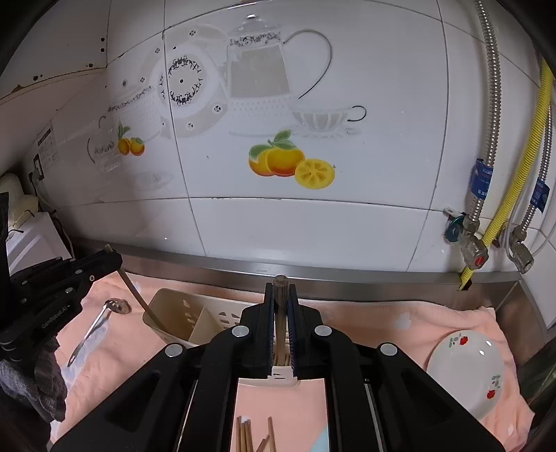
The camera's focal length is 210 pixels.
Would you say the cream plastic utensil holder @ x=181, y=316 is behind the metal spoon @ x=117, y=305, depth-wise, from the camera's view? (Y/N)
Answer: N
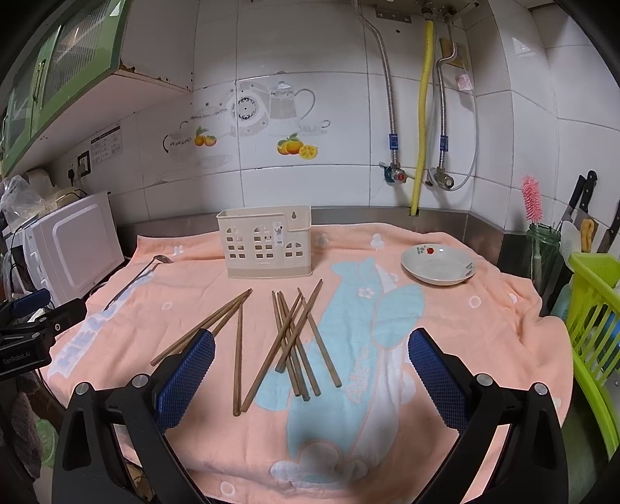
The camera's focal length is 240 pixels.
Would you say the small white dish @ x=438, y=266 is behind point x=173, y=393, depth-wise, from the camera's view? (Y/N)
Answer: Y
